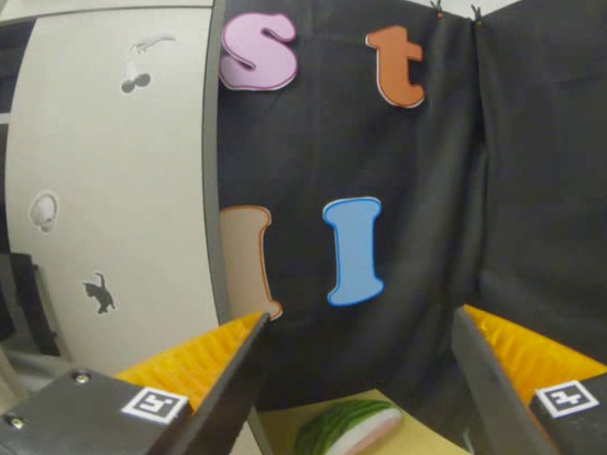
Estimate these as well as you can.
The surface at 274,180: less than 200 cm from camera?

Yep.

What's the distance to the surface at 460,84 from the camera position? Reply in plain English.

The range from the camera to the surface at 460,84 is 87.9 cm.

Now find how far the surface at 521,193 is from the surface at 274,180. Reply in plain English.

The Euclidean distance from the surface at 274,180 to the surface at 521,193 measures 65.7 cm.

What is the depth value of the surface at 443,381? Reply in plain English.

The range from the camera to the surface at 443,381 is 103.9 cm.

